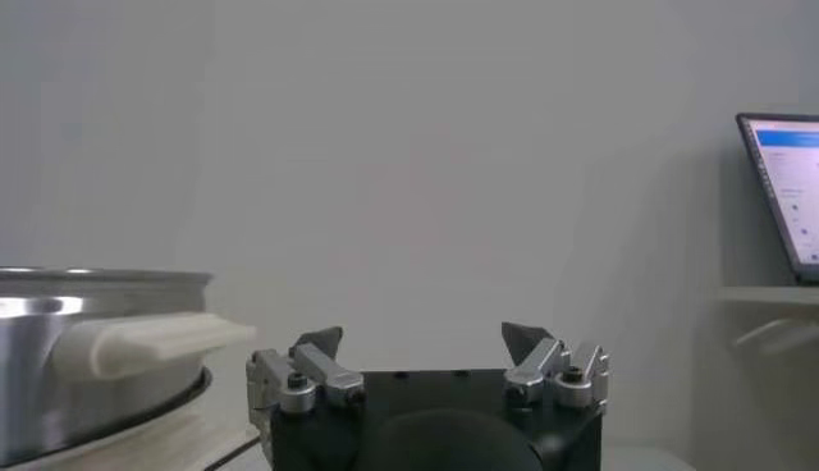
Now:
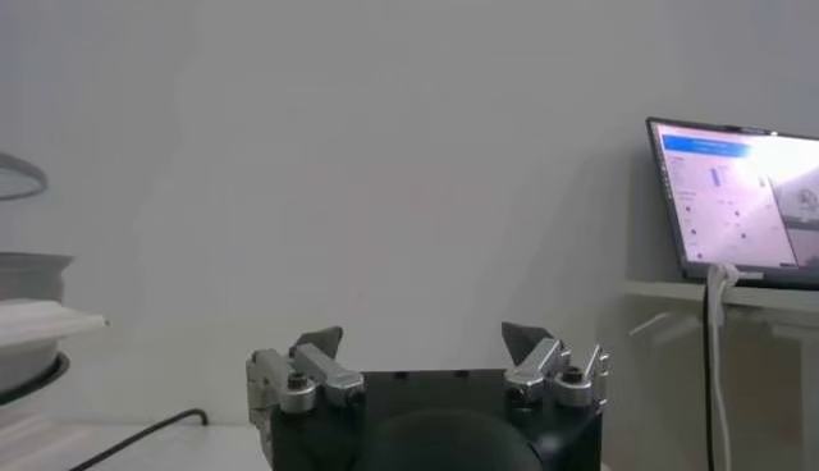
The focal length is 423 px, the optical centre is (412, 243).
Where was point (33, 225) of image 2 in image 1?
[146, 251]
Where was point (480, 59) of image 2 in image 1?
[553, 68]
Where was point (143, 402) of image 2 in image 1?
[243, 414]
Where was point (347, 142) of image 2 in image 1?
[424, 158]
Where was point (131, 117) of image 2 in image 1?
[226, 147]
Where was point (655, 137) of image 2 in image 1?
[748, 133]
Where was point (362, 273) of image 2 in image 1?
[445, 286]
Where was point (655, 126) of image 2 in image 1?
[747, 121]
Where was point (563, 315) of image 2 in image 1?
[655, 325]
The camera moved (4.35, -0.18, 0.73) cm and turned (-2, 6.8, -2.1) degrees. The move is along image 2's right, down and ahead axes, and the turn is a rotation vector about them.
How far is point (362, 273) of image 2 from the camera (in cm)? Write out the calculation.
In image 1: (445, 286)
Lens distortion: small
With the camera's turn undone = (445, 286) rotated by (2, -6.8, 2.1) degrees = (393, 271)
Parallax in x = 393 - 362 = 31 px
Pixels from centre = 393 - 412 = -19 px
Depth = (focal length * move right - pixels from centre * move ahead) / parallax = (423 * 4.35 - (-19) * 0.73) / 31 = (1840.05 - (-13.87)) / 31 = 1853.92 / 31 = 59.8 cm
